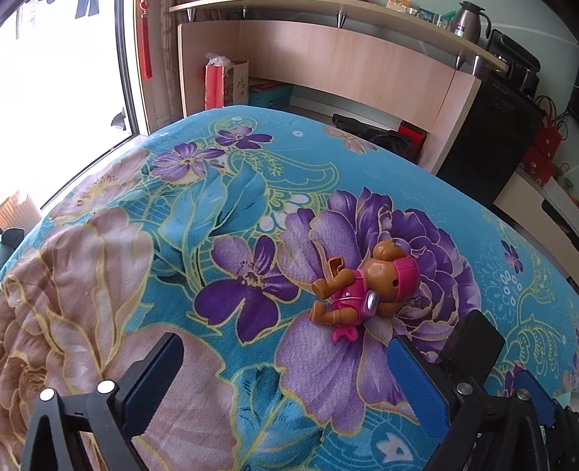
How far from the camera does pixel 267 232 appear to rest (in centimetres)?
18.3

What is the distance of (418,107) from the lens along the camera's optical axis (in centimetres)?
100.1

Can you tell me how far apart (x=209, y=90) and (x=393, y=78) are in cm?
90.6

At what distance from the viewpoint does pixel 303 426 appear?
0.10 meters

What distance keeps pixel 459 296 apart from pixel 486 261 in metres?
0.07

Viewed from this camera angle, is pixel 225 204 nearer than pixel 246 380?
No

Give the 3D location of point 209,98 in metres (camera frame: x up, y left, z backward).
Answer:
(0.706, 0.395, -1.065)

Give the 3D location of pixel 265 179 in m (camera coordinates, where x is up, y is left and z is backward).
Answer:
(0.053, 0.022, -0.227)

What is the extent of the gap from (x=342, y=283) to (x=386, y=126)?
56.81 inches

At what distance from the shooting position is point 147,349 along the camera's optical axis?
0.12 meters

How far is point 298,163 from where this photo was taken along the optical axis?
0.25 meters

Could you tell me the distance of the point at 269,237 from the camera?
17.8cm

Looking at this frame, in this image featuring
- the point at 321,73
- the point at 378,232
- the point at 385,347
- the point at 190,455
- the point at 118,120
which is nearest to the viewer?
the point at 190,455

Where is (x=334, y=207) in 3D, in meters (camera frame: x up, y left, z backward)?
(0.025, -0.040, -0.216)

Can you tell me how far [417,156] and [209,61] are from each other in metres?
1.17

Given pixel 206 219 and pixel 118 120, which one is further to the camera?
pixel 118 120

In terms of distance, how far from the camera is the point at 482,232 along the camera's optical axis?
22.9 cm

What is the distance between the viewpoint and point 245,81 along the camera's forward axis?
42.49 inches

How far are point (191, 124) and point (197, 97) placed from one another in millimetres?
1045

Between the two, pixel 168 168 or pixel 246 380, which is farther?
pixel 168 168

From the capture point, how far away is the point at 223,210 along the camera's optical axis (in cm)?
19.2

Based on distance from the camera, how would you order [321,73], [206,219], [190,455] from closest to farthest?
[190,455] → [206,219] → [321,73]

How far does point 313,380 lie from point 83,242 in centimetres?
19.3
